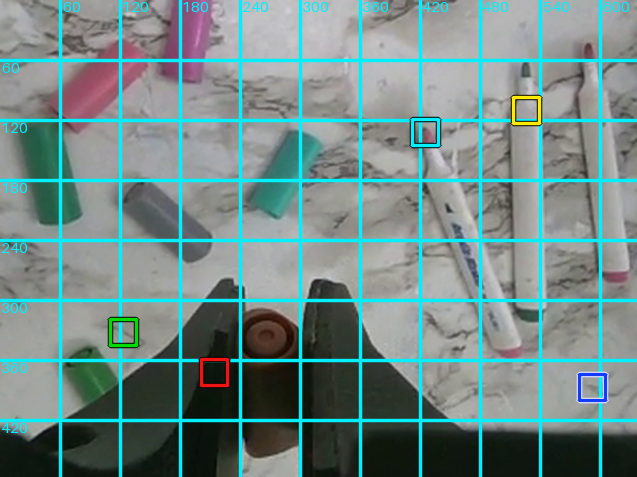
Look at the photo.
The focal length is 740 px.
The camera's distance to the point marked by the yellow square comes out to 30.0 centimeters.
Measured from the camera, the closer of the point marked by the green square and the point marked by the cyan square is the point marked by the green square.
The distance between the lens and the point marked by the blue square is 36.7 centimeters.
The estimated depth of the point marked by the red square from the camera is 9.7 centimeters.
